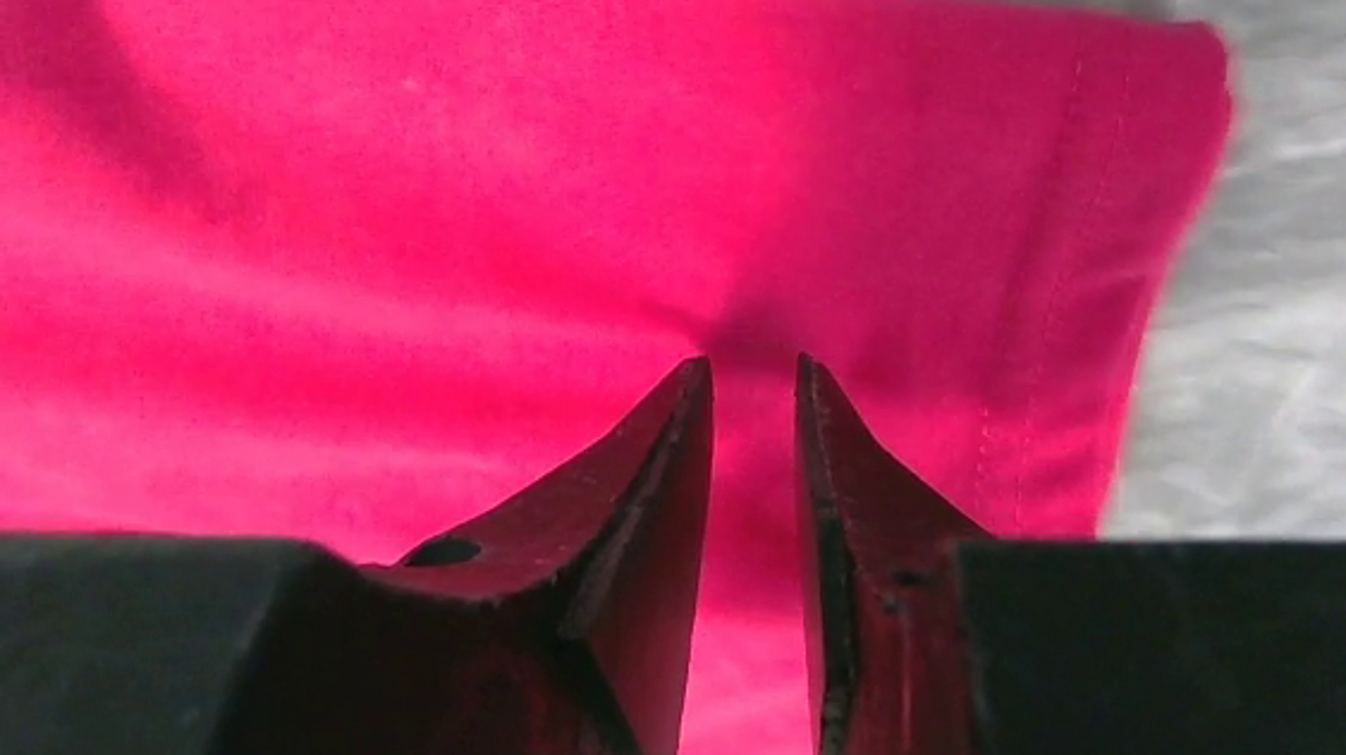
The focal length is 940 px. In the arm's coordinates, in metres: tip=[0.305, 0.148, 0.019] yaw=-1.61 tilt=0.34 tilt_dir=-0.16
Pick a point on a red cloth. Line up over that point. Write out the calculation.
Red cloth: at (364, 223)
Spot straight below the gripper: (750, 354)
Gap right in the picture ≈ -0.057 m
Gap up in the picture ≈ 0.028 m
Picture right, in the arm's axes = (cos(yaw), sin(yaw)) = (cos(-1.61), sin(-1.61)) = (-0.039, -0.999)
Picture up, in the arm's axes = (-sin(yaw), cos(yaw)) = (0.999, -0.039)
Move = gap right * picture right + gap up * picture up = -0.057 * (-0.039, -0.999) + 0.028 * (0.999, -0.039) = (0.030, 0.056) m
New position = tip + move = (0.305, 0.148) + (0.030, 0.056) = (0.335, 0.204) m
Distance to move = sqrt(0.030^2 + 0.056^2) = 0.064 m
Lined up before moving (within 0.02 m)? 0.064 >= 0.02, so no
